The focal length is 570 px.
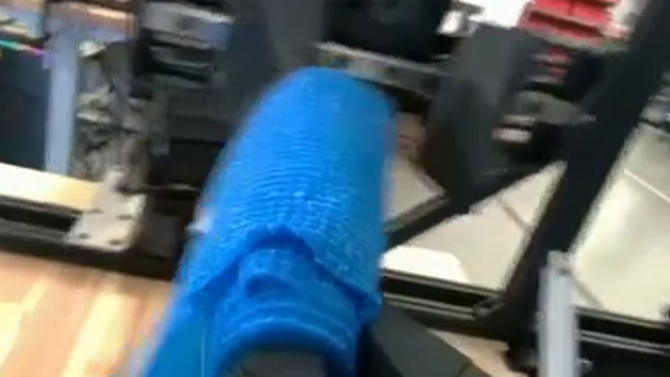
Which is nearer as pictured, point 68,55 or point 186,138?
point 186,138

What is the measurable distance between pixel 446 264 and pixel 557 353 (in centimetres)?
20.6

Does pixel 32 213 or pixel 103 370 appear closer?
pixel 103 370

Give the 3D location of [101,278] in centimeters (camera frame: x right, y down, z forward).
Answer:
(-21.7, 8.3, 50.9)

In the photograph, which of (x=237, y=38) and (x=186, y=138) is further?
(x=186, y=138)

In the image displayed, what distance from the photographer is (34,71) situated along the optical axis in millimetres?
1994

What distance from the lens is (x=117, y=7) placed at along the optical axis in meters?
1.83

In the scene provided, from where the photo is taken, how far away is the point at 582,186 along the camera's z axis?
1.792 ft

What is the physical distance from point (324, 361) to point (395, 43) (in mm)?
168

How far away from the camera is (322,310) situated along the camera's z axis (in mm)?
87

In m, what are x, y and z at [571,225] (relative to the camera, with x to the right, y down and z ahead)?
(0.219, 0.035, 0.559)

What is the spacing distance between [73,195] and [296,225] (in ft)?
1.95

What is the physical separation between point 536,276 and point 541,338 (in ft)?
0.19

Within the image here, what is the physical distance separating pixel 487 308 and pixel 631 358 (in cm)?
16.7

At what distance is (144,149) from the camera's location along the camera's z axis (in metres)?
0.49

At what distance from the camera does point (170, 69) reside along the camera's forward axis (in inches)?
9.06

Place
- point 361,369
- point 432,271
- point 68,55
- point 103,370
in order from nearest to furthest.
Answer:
point 361,369
point 103,370
point 432,271
point 68,55

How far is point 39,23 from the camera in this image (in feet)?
5.90

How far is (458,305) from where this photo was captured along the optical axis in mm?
633

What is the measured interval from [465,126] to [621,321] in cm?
58.2

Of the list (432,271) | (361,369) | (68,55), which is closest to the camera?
(361,369)

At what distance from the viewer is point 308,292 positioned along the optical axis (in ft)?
0.29

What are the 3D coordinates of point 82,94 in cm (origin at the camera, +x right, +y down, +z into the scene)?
(-92.8, -34.5, 203.0)
